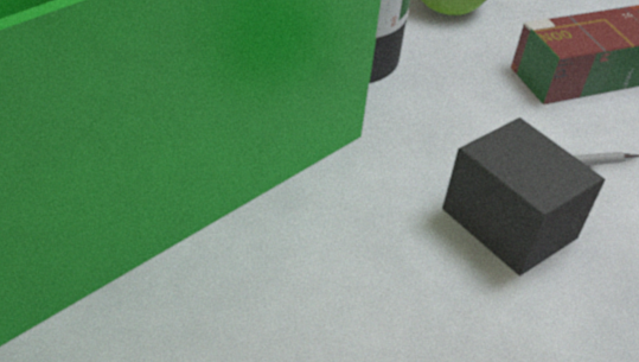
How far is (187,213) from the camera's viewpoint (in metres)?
0.436

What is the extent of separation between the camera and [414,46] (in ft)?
2.003

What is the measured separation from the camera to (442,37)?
623mm

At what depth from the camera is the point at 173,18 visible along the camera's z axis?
0.349 metres

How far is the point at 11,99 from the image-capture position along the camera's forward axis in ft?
1.022

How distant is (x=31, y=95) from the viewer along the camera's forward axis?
31.8 centimetres

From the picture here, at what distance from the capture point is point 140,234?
1.366 feet

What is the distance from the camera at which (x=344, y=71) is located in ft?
1.536

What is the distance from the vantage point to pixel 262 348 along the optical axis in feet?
1.302
